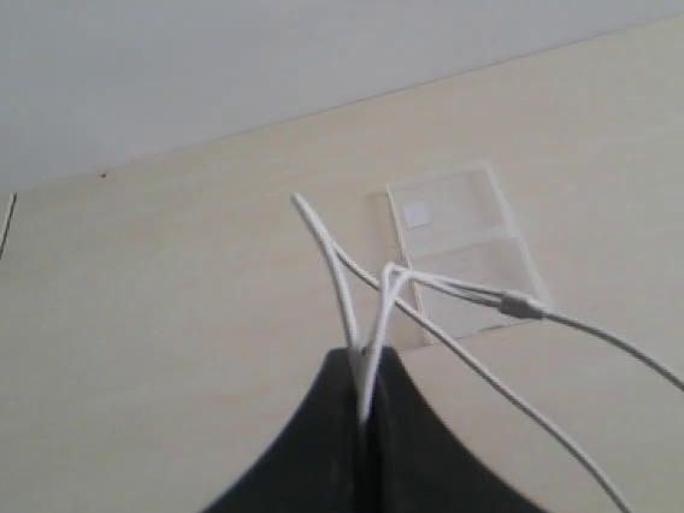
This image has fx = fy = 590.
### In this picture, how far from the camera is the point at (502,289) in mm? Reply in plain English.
In this image, the depth of the point at (502,289) is roughly 537 mm.

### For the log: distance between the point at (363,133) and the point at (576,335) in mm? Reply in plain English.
The actual distance between the point at (363,133) and the point at (576,335) is close to 334 mm.

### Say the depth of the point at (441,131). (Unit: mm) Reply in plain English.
The point at (441,131) appears at a camera distance of 667 mm.

